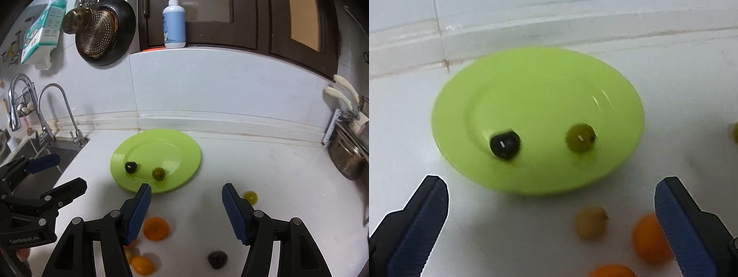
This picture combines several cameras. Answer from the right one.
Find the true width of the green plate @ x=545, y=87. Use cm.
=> 22 cm, roughly.
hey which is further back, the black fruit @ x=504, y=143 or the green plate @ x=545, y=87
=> The green plate, I'd say.
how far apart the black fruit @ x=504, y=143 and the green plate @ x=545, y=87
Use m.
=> I'd say 0.11 m.
